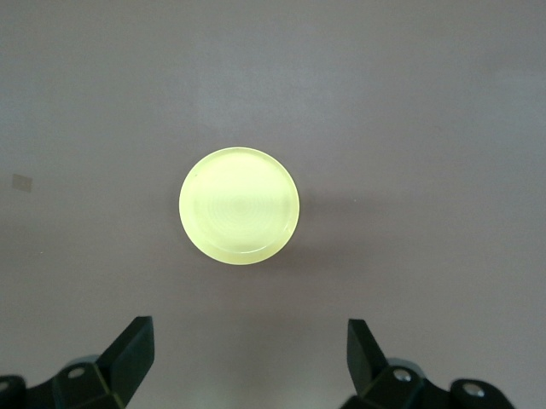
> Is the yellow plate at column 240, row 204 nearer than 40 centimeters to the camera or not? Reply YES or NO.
NO
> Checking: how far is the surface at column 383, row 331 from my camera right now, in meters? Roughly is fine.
0.57 meters
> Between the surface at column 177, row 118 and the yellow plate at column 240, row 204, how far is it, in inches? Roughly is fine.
6 inches
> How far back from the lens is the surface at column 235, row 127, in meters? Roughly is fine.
0.50 meters
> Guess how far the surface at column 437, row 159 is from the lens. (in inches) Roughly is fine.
20 inches
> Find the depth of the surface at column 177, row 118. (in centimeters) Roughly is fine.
50 centimeters
